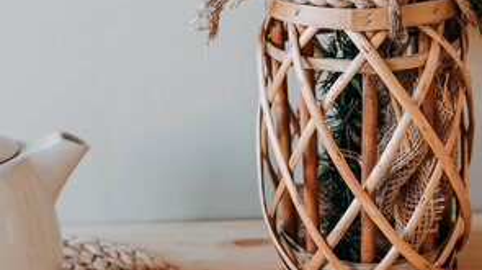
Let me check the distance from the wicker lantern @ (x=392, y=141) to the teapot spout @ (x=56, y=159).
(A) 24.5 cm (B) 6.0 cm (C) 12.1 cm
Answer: A
